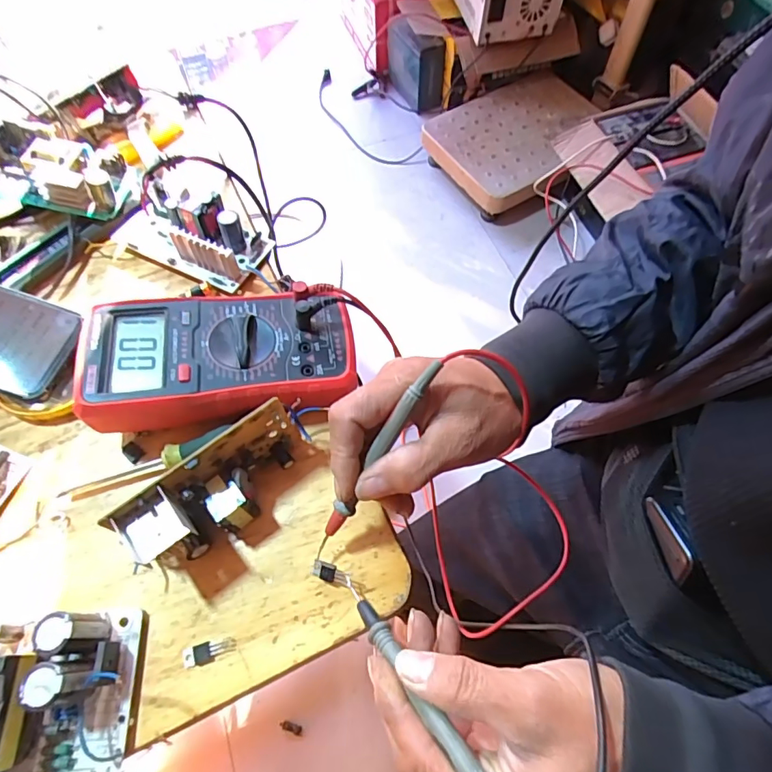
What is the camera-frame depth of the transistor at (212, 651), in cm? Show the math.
Opposite edges: (182, 661), (236, 643)
True size across the view ~ 3.4 cm
Apparent size = sqrt((236 - 182)**2 + (661 - 643)**2) = 57 px
Focal length ~ 490 px
Depth = focal length * true size / apparent size = 490 * 3.4 / 57 = 29.2 cm
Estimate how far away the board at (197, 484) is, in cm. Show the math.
Opposite edges: (128, 551), (298, 435)
True size across the view ~ 12.7 cm
Apparent size = sqrt((298 - 128)**2 + (551 - 435)**2) = 206 px
Depth = focal length * true size / apparent size = 490 * 12.7 / 206 = 30.2 cm
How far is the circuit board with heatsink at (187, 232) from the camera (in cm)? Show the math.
Opposite edges: (149, 186), (263, 267)
True size across the view ~ 11.9 cm
Apparent size = sqrt((263 - 149)**2 + (267 - 186)**2) = 140 px
Depth = focal length * true size / apparent size = 490 * 11.9 / 140 = 41.6 cm
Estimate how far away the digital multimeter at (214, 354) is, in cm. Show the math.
Opposite edges: (74, 372), (355, 347)
True size across the view ~ 19.8 cm
Apparent size = sqrt((355 - 74)**2 + (372 - 347)**2) = 282 px
Depth = focal length * true size / apparent size = 490 * 19.8 / 282 = 34.4 cm
